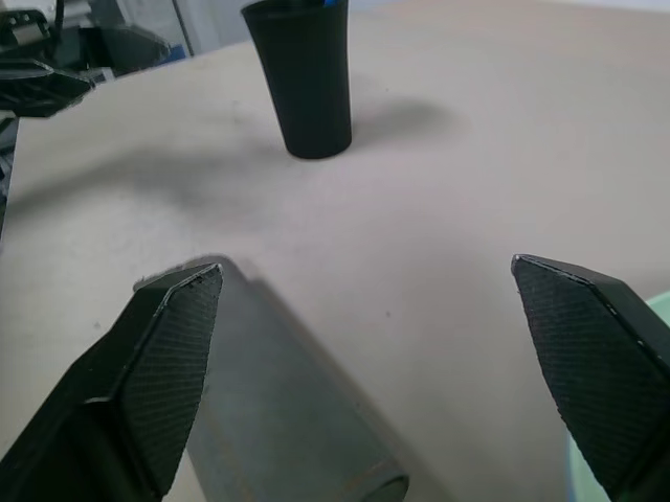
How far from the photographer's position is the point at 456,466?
14.9cm

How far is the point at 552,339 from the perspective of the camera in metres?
0.084

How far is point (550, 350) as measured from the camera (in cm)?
8.5

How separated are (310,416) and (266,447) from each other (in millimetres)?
19

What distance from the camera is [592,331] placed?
0.071 meters

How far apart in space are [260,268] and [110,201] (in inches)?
7.31

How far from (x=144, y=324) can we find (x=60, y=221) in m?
0.346

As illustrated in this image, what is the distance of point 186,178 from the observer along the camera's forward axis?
36.3 cm

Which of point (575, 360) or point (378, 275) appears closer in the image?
point (575, 360)

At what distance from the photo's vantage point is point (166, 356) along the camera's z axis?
7.0cm

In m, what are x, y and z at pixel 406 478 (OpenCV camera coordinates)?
(0.025, 0.075, 0.137)

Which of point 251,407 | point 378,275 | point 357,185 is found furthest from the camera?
point 357,185

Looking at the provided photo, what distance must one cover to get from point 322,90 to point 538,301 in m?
0.260

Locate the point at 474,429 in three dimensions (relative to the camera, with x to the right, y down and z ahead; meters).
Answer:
(0.055, 0.068, 0.157)

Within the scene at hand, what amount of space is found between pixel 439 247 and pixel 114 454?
8.06 inches

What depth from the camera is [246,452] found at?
147 mm

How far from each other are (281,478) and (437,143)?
26.8 cm

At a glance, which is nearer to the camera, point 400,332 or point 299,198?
point 400,332

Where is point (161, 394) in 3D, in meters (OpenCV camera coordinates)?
(-0.028, 0.024, 0.068)

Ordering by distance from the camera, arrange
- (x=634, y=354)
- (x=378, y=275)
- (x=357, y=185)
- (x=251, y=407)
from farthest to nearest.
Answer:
1. (x=357, y=185)
2. (x=378, y=275)
3. (x=251, y=407)
4. (x=634, y=354)

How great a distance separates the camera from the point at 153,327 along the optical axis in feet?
0.219

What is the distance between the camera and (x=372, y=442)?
14.4 centimetres
